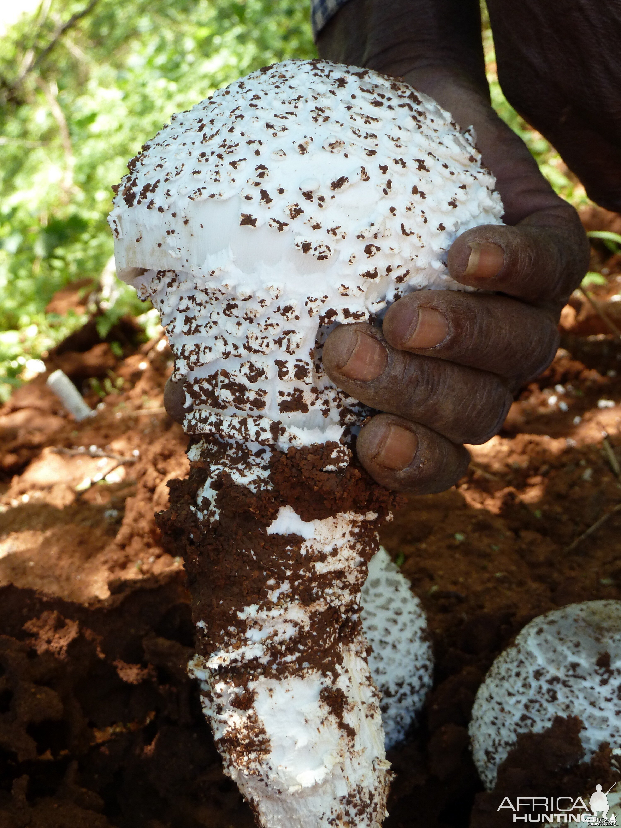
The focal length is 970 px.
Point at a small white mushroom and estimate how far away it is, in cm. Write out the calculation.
Position in the image: (395, 646)
Opposite edges: (382, 546), (402, 739)
Apparent span = sqrt((402 - 382)**2 + (739 - 546)**2) = 194 px
True span ~ 6.3 cm
Distance from the camera = focal length * true span / apparent span = 970 * 6.3 / 194 = 31.5 cm
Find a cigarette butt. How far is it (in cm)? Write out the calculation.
Position in the image: (69, 395)
Opposite edges: (51, 373), (86, 417)
Apparent span = sqrt((86 - 51)**2 + (417 - 373)**2) = 56 px
True span ~ 3.1 cm
Distance from the camera = focal length * true span / apparent span = 970 * 3.1 / 56 = 53.7 cm
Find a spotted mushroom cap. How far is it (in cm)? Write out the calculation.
Position in the image: (291, 235)
Opposite edges: (185, 424), (407, 86)
Apparent span = sqrt((407 - 185)**2 + (424 - 86)**2) = 404 px
True span ~ 10.6 cm
Distance from the camera = focal length * true span / apparent span = 970 * 10.6 / 404 = 25.5 cm
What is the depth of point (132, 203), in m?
0.262
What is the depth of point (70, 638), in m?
0.318
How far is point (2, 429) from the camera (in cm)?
51.3
